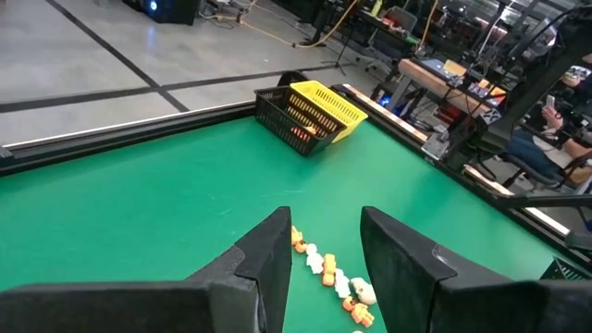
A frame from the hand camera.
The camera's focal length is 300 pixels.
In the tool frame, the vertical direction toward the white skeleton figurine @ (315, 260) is down.
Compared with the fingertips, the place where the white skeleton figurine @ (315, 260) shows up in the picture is lower.
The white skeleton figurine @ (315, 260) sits 262 mm from the gripper's fingertips.
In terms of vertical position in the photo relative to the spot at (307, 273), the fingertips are further up.
